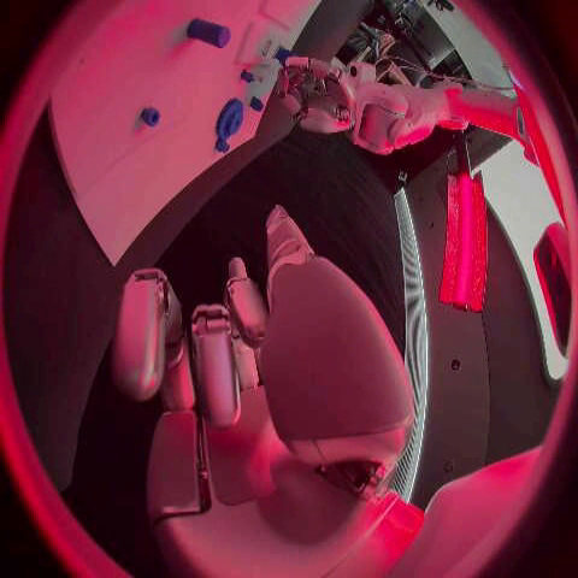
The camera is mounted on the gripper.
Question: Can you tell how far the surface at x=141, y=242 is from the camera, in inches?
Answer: 7.4

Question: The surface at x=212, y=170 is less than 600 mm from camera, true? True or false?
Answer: true

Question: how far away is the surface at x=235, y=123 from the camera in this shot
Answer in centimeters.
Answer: 20.7

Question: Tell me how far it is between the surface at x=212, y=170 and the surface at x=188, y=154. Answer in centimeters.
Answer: 10.6

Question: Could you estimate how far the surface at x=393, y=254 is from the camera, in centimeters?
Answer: 152.2

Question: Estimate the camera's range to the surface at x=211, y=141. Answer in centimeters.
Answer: 21.1

